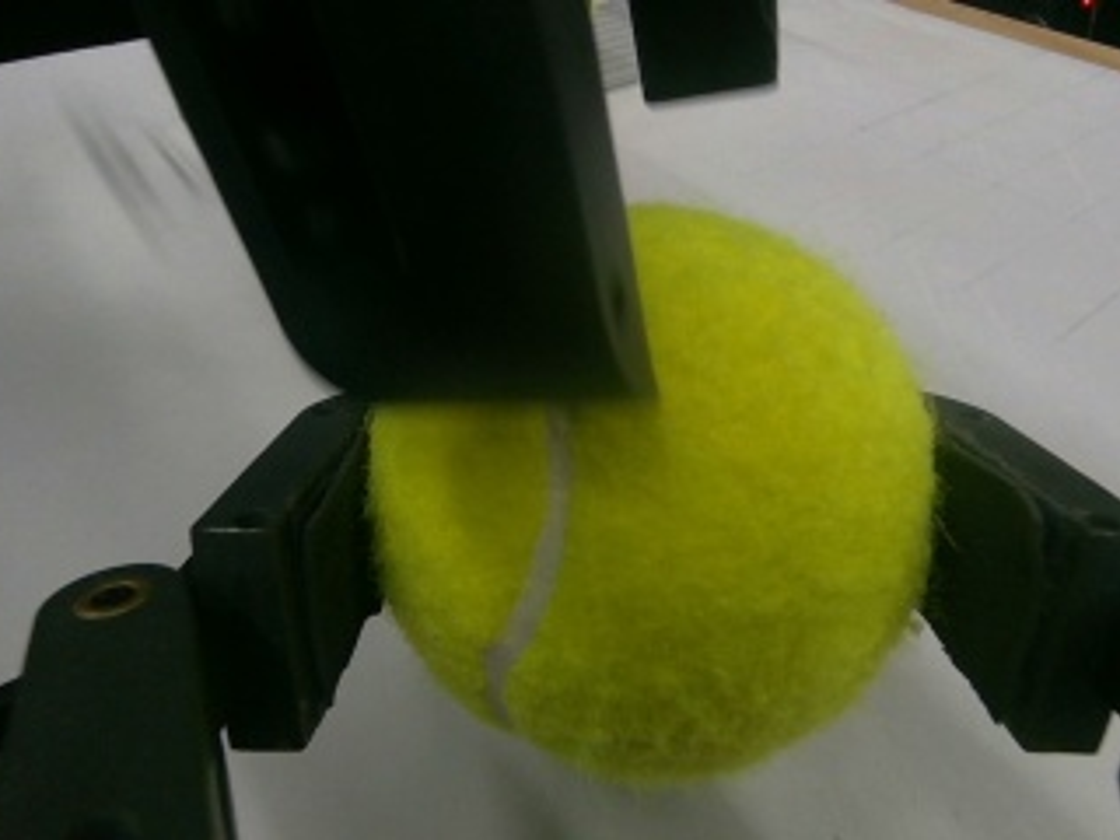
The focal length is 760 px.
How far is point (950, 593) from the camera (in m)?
0.078
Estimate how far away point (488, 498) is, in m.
0.059
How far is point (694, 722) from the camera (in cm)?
6.1
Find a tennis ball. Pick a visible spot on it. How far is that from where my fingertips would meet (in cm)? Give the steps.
Where the fingertips would meet: at (636, 463), depth ≈ 11.2 cm
Tennis ball: at (652, 554), depth ≈ 5.7 cm
Forward = object depth − fingertip depth = 5.7 − 11.2 = -5.5 cm
Right of the fingertips ≈ -0.3 cm
Down from the fingertips ≈ 0.4 cm
Total distance = √(forward² + right² + down²) = √((-5.5)² + (-0.3)² + 0.4²) = 5.5 cm
